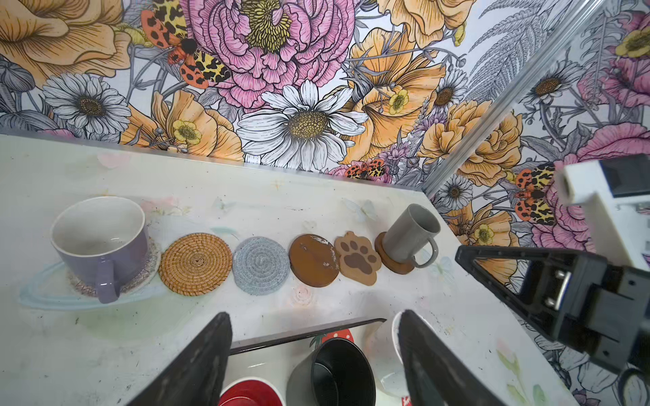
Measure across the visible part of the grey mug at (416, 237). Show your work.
Real size ≈ 13.0 cm
Opposite edges: (397, 261), (435, 217)
Size in the image = √((435 - 397)² + (261 - 217)²) = 58 px
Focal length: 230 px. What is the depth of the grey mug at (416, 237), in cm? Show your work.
Depth = focal length · real size / size in the image = 230 · 13.0 / 58 = 51.6 cm
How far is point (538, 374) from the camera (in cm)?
49.2
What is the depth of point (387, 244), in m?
0.548
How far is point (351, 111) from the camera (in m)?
0.607
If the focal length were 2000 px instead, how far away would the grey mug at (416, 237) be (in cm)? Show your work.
Depth = focal length · real size / size in the image = 2000 · 13.0 / 58 = 448.3 cm
